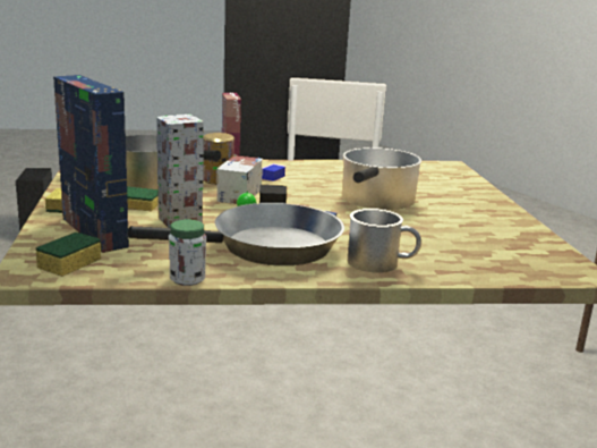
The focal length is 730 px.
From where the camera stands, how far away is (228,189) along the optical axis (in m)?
1.580

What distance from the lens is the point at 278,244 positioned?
1364 mm

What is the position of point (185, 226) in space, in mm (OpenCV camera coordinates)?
(-183, 3, 1162)

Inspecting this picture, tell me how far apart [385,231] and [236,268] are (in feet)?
0.863

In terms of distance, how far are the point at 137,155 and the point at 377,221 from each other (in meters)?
0.588

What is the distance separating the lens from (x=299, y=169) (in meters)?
1.873

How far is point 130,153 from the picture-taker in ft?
5.249

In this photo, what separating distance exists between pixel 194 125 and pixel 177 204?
159 millimetres

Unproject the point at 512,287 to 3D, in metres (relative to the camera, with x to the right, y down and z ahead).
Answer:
(0.355, 0.106, 1.249)

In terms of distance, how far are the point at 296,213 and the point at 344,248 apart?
140mm

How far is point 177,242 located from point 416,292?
0.404 metres

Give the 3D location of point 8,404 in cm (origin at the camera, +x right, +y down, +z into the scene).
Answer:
(-92.3, 57.5, 223.4)

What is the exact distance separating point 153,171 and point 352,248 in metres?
0.566

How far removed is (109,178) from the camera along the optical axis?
1251mm

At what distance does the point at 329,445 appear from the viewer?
7.107 feet

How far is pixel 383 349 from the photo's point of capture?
107.33 inches

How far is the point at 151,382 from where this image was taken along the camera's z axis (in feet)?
7.904

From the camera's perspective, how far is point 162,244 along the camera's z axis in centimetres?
134.3
